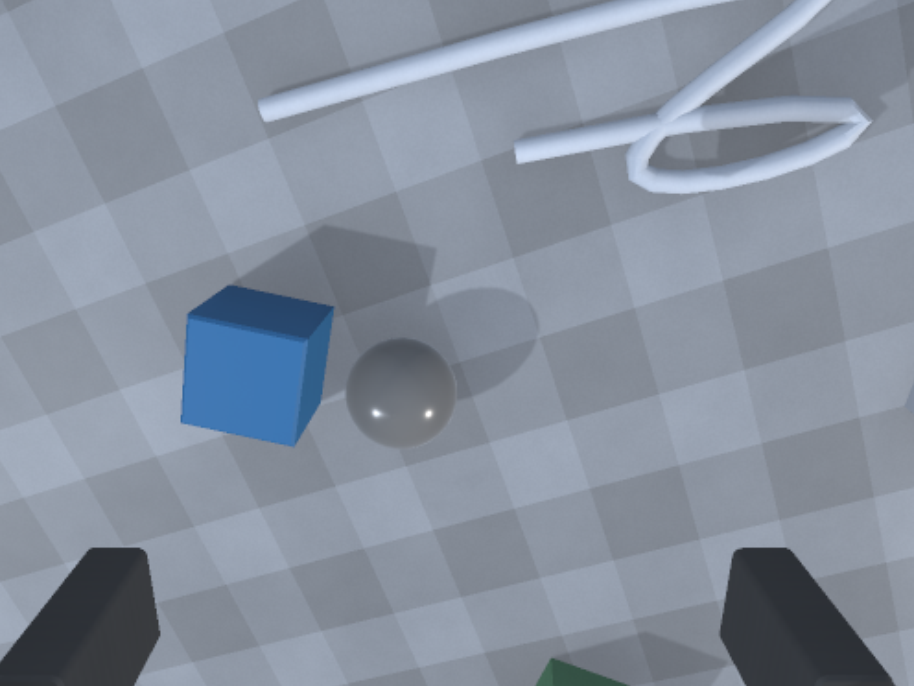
Query: Compute the depth of the ball located at (400, 393) in camera coordinates.
Result: It's about 0.191 m away.
Query: In the wrist camera's image, what's the vertical gap between the surface at (831, 231) and the gripper's pointing direction?
Result: Approximately 0.042 m up.
Query: To center the cube located at (255, 364) on the gripper's axis, what sideways and vertical motion is required?
Result: 0.049 m to the left and 0.010 m up should do it.
Query: Checking: how far is the cube located at (255, 364) from my camera right now?
Result: The camera is 0.190 m from the cube located at (255, 364).
Query: Tell me how much farther the gripper must advance to line up with the surface at (693, 390).
Result: It's 0.104 m.
Query: To get my fingers lined up with the ball located at (400, 393), which way and how far do I move sideways?
Result: 0.011 m to the left or so.
Query: Give me the in-plane correction for aiming the gripper at the surface at (339, 102).
Result: Translate 0.027 m to the left and 0.075 m up.
